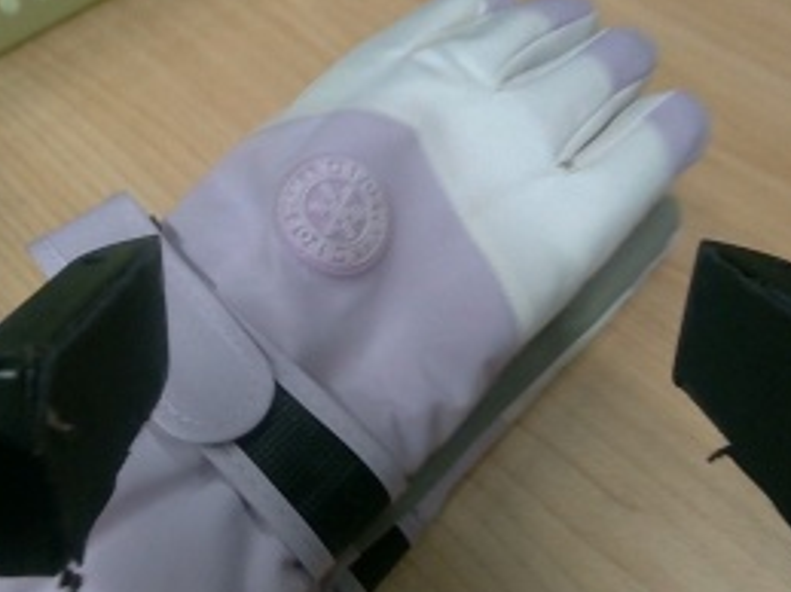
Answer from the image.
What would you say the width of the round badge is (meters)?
0.027m, roughly.
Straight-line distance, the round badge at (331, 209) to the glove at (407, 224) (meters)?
Just about 0.020m.
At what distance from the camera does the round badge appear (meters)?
It's 0.156m away.
